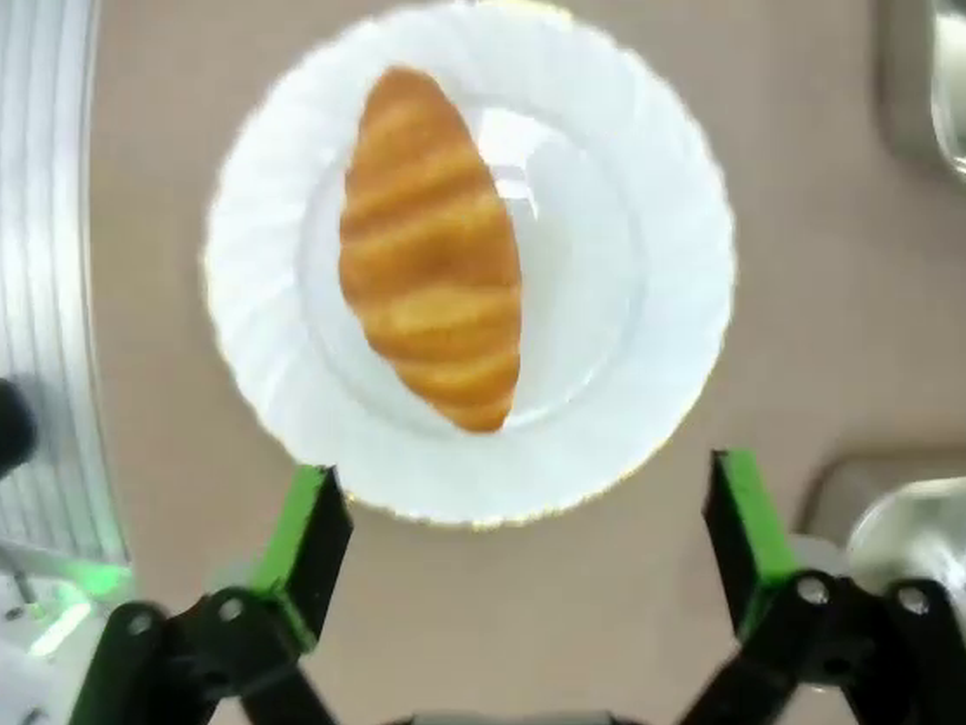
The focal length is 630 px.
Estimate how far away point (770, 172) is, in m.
0.257
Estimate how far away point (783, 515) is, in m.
0.305
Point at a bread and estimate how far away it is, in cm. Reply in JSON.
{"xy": [430, 273], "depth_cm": 21.5}
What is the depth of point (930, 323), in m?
0.279
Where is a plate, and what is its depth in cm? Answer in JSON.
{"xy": [607, 177], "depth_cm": 24.7}
